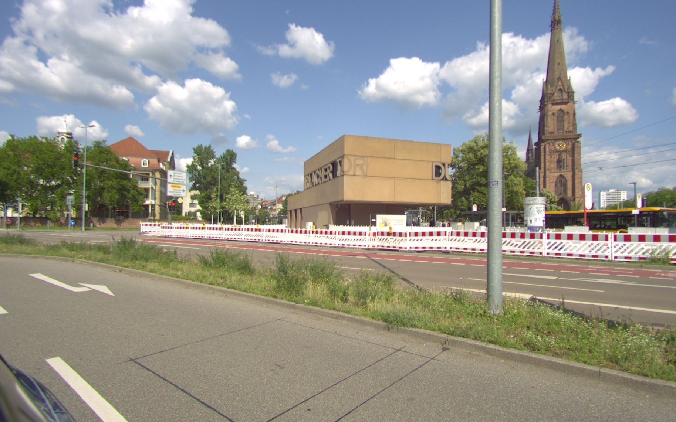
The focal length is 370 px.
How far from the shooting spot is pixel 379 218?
28.2 meters

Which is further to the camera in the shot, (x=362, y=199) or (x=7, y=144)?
(x=7, y=144)

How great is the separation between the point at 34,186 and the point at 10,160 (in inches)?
248

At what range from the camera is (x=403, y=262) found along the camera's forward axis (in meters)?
14.0

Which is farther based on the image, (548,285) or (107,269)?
(107,269)

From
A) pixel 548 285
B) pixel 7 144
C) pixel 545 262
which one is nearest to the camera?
pixel 548 285

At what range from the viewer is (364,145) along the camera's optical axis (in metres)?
27.2

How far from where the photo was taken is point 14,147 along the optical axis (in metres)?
73.8

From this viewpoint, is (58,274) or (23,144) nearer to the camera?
(58,274)

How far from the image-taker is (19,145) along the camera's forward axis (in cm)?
7464

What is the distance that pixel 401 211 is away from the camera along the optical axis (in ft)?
106

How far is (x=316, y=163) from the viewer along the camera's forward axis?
3396 cm

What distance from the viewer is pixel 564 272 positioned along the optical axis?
36.3 ft

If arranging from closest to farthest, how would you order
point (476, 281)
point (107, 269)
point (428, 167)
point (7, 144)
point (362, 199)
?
point (476, 281) < point (107, 269) < point (362, 199) < point (428, 167) < point (7, 144)

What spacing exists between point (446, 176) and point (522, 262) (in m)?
16.2

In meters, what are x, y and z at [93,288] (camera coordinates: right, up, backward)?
(-5.27, -1.63, -7.92)

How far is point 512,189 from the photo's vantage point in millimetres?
73250

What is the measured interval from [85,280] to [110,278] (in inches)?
22.0

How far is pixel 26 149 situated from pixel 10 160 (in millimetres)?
3381

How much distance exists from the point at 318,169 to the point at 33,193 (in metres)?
78.5

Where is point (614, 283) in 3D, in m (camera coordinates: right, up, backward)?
(6.62, -1.70, -8.84)

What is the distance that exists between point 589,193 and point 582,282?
1175cm

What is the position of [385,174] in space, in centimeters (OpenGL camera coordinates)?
(356, 265, -2760)
